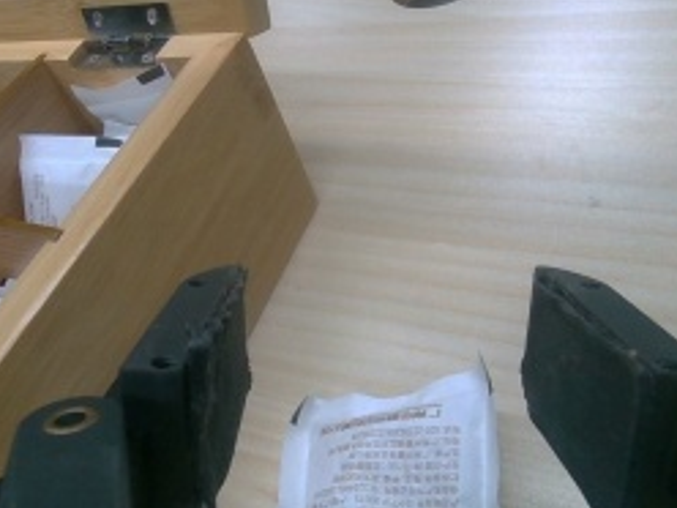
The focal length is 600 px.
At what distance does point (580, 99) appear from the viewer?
227mm

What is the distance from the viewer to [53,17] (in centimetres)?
20.5

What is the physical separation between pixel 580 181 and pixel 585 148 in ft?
0.052

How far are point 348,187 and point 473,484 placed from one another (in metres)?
0.129

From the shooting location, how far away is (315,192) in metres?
0.223

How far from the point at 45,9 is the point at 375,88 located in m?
0.133

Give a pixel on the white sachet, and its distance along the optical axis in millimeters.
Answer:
(389,484), 139 millimeters

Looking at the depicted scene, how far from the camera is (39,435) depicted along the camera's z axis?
6.3 cm

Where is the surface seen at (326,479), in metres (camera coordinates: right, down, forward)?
(-0.003, 0.058, 0.151)

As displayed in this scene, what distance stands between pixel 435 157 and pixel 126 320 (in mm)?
133

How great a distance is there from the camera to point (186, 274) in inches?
6.52

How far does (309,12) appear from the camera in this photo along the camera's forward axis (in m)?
0.324

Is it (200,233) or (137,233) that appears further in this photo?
(200,233)

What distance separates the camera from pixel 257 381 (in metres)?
0.188

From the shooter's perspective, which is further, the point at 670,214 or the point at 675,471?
the point at 670,214

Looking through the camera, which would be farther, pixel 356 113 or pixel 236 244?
pixel 356 113

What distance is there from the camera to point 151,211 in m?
0.150

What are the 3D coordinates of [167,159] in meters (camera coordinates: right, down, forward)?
(-0.044, -0.024, 0.152)
